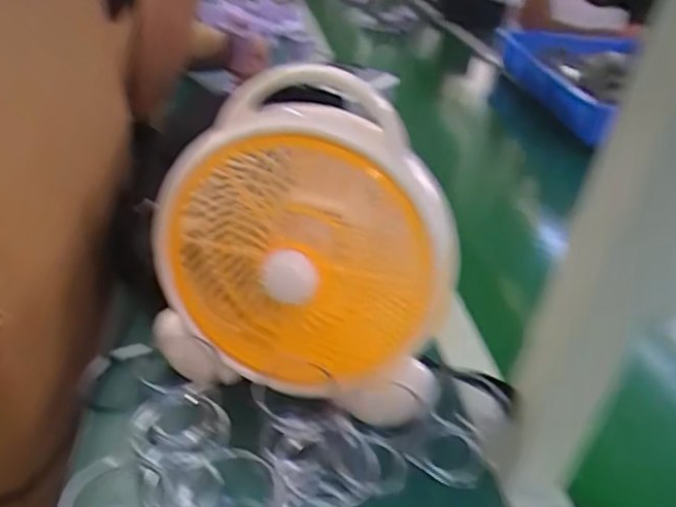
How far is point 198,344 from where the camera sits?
44.9 cm

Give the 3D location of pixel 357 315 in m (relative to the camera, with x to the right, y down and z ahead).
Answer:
(0.017, 0.058, 0.550)

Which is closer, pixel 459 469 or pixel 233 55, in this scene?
pixel 459 469

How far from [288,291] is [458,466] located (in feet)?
0.59

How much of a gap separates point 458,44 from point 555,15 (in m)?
0.29

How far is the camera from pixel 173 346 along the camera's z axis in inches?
18.13

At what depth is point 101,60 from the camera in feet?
2.17

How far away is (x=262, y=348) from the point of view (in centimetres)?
45.2

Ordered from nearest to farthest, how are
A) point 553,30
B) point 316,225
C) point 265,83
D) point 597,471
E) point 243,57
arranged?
point 265,83, point 316,225, point 597,471, point 243,57, point 553,30

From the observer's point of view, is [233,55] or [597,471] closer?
[597,471]

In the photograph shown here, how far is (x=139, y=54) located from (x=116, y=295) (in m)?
0.70

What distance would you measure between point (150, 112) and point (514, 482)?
1.04 m

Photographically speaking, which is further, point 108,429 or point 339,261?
point 339,261

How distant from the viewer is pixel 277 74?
0.37m

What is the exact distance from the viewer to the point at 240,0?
5.417 ft

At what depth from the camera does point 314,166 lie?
0.49 m

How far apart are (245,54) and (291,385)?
25.93 inches

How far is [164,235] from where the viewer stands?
437 millimetres

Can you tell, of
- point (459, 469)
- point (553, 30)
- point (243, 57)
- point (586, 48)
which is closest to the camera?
point (459, 469)

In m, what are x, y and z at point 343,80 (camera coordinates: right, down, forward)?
(0.003, -0.107, 0.368)

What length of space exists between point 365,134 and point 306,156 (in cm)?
11.9

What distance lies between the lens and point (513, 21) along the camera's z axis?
6.209ft

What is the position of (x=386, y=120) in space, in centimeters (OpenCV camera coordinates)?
(3.1, -8.6, 38.5)
